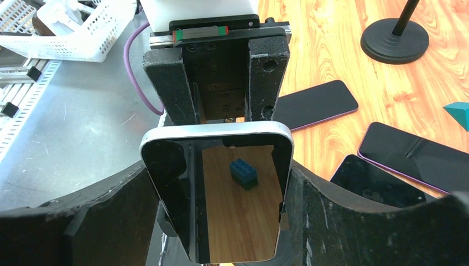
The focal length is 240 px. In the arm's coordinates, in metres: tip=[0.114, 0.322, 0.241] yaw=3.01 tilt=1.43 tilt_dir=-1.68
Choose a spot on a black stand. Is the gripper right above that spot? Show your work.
Black stand: pixel (397, 47)
Where the gripper would land: (252, 225)
Gap right in the image ≈ 0.279 m
Gap up in the image ≈ 0.293 m
Image right, in the arm's axes = (cos(yaw), sin(yaw)) = (cos(3.01), sin(3.01)) = (-0.991, 0.131)
Image up, in the arm's axes = (-sin(yaw), cos(yaw)) = (-0.131, -0.991)
Move = gap right * image right + gap up * image up = 0.279 * (-0.991, 0.131) + 0.293 * (-0.131, -0.991) = (-0.315, -0.254) m
New position = tip + move = (0.114, 0.322) + (-0.315, -0.254) = (-0.201, 0.068) m
Length of the move = sqrt((-0.315)^2 + (-0.254)^2) = 0.405 m
Lined up (within 0.02 m)? 0.405 >= 0.02, so no
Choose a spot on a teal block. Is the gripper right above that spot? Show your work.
Teal block: pixel (456, 109)
Where the gripper would land: (252, 225)
Gap right in the image ≈ 0.316 m
Gap up in the image ≈ 0.153 m
Image right, in the arm's axes = (cos(yaw), sin(yaw)) = (cos(3.01), sin(3.01)) = (-0.991, 0.131)
Image up, in the arm's axes = (-sin(yaw), cos(yaw)) = (-0.131, -0.991)
Move = gap right * image right + gap up * image up = 0.316 * (-0.991, 0.131) + 0.153 * (-0.131, -0.991) = (-0.333, -0.110) m
New position = tip + move = (0.114, 0.322) + (-0.333, -0.110) = (-0.219, 0.212) m
Length of the move = sqrt((-0.333)^2 + (-0.110)^2) = 0.351 m
Lined up (within 0.02 m)? 0.351 >= 0.02, so no
